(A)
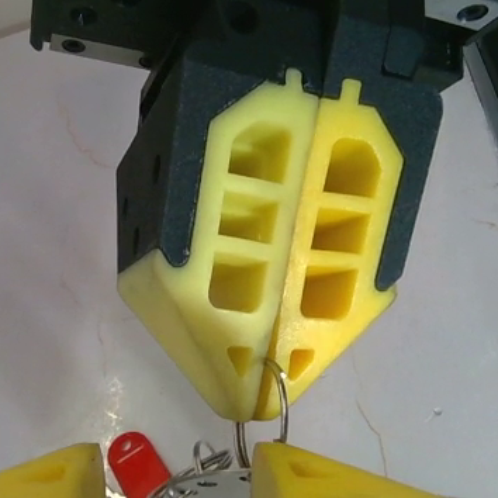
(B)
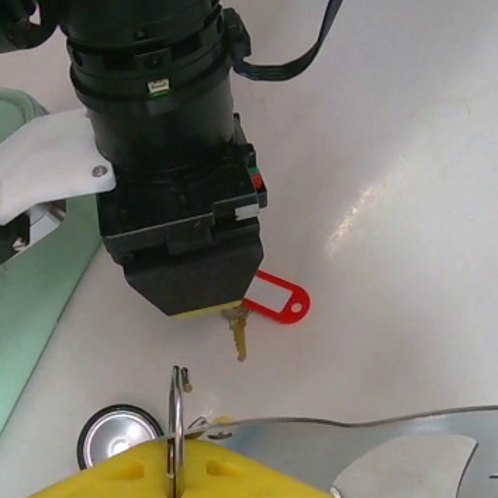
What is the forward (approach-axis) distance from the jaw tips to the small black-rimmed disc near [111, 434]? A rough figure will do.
About 0.15 m.
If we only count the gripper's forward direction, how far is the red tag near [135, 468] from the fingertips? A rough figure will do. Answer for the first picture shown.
About 0.12 m along the axis.
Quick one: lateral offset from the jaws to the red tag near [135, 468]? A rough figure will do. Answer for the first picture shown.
My estimate is 0.02 m to the left.
